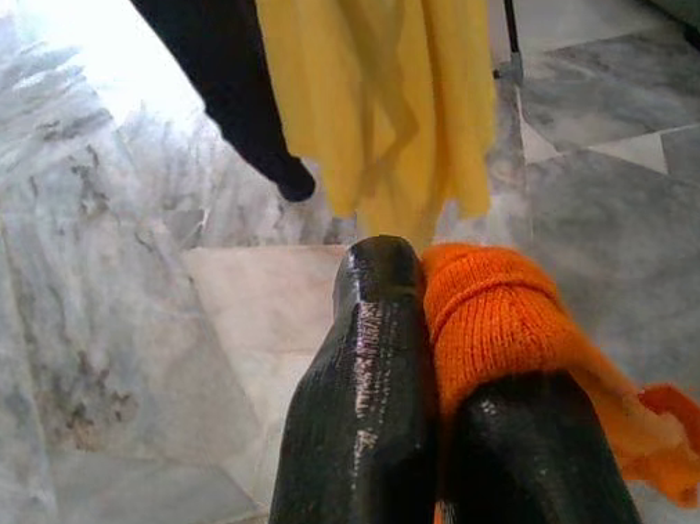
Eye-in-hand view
Q1. How far is the spot at x=576, y=85 from me, looking through this camera, in cm? Return JSON.
A1. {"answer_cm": 110.1}

Q2. Is the spot at x=412, y=303 out past 10 centimetres from the camera? Return JSON.
A2. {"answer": false}

Q3. Which object has the greater depth, the spot at x=78, y=344 or the spot at x=317, y=362? Return JSON.
A3. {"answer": "spot at x=78, y=344"}

Q4. I want to know how far the spot at x=515, y=132 is from the camera. (Unit: cm) Return JSON.
A4. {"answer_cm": 106.6}

